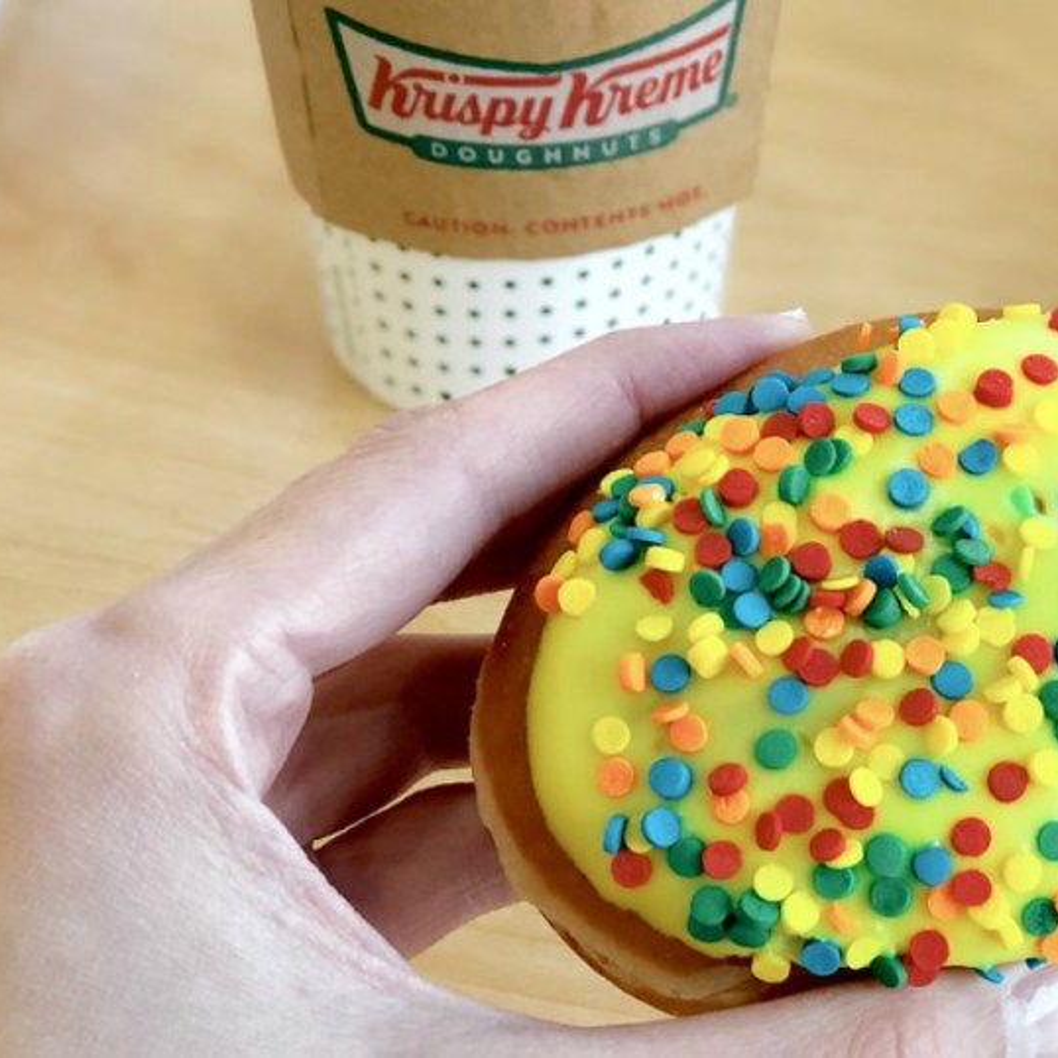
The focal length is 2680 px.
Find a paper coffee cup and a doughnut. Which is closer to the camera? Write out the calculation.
Paper coffee cup: pixel (498, 305), depth: about 38.9 cm
Doughnut: pixel (901, 667), depth: about 29.9 cm
Depths: 29.9 < 38.9
Answer: doughnut
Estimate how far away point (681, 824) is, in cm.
29.6
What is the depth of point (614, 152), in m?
0.365
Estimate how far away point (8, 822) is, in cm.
28.5
